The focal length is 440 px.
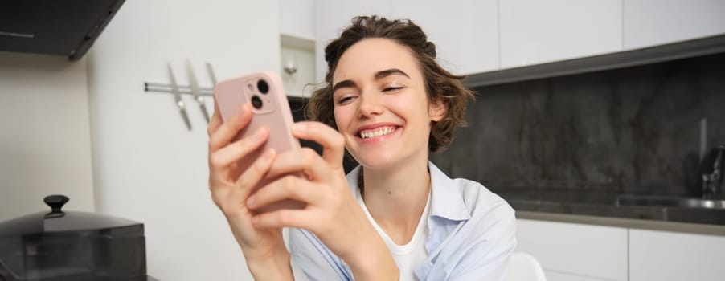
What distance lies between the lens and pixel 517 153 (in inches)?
82.7

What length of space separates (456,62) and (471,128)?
506 mm

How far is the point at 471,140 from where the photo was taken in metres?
2.28

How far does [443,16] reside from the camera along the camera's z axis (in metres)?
1.91

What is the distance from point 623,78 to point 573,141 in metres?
0.32

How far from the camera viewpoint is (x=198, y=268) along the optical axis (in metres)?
1.60

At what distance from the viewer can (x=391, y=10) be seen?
6.80 feet

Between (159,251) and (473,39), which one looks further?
(473,39)

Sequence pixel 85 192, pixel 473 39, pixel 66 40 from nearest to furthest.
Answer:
pixel 66 40, pixel 85 192, pixel 473 39

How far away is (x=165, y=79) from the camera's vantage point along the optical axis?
1556 millimetres

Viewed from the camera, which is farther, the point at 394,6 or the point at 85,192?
the point at 394,6

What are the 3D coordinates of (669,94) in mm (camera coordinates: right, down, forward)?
(1163, -175, 1677)

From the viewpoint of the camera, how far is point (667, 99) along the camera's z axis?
1684 mm

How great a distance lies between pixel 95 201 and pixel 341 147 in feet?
4.20

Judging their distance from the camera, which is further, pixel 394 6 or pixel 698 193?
pixel 394 6

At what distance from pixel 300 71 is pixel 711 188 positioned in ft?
6.03

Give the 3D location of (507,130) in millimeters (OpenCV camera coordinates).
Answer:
(699, -48, 2131)

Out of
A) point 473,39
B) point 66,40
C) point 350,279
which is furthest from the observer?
point 473,39

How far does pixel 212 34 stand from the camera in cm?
169

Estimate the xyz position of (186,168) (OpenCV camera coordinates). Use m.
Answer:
(-0.63, 0.10, 1.59)

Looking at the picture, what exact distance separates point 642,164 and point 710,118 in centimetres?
28

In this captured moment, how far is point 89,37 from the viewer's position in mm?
1098

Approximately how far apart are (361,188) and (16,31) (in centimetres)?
84
